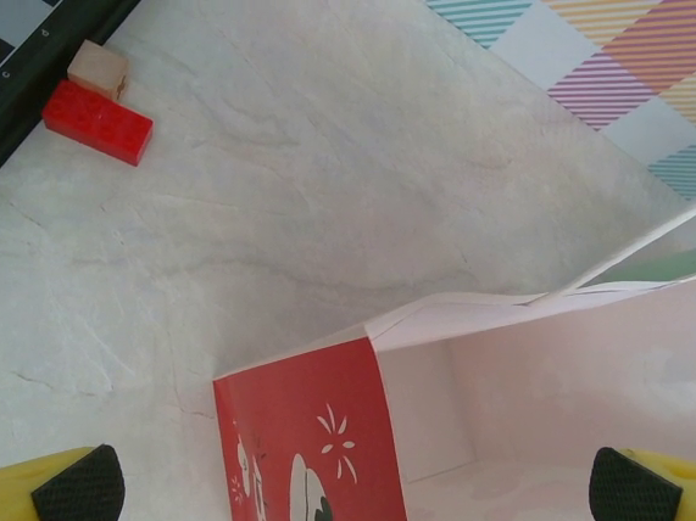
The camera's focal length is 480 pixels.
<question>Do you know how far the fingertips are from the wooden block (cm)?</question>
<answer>about 35.2 centimeters</answer>
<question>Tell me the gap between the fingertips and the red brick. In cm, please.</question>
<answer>about 33.8 centimeters</answer>
